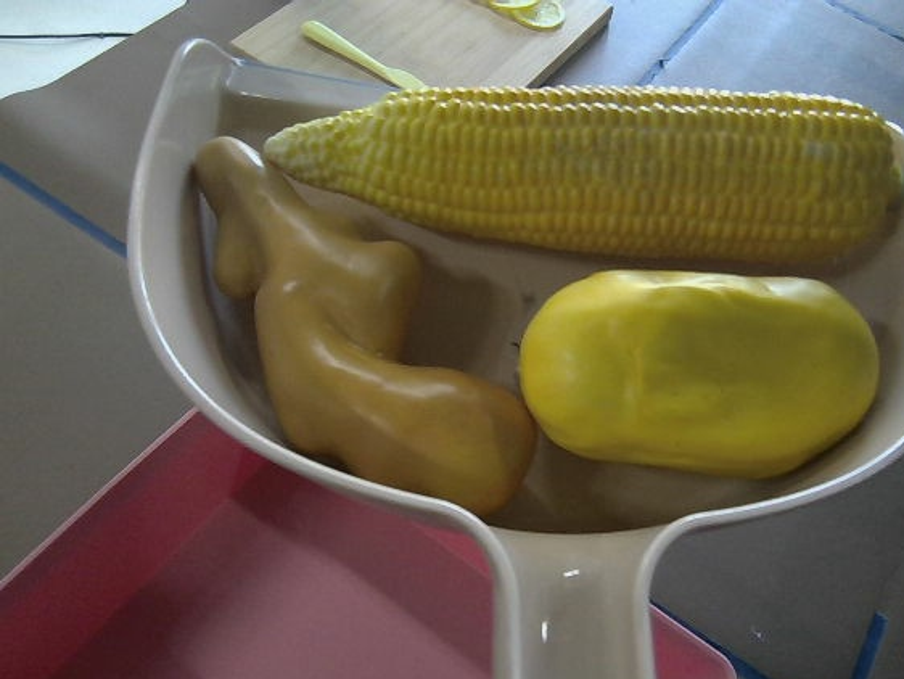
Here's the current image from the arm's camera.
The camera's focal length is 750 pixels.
Would a ruler show the corn cob as wider than 6 cm? Return a boolean.
=> false
What's the biggest dimension of the corn cob in centimetres? Roughly is fine.
=> 18 cm
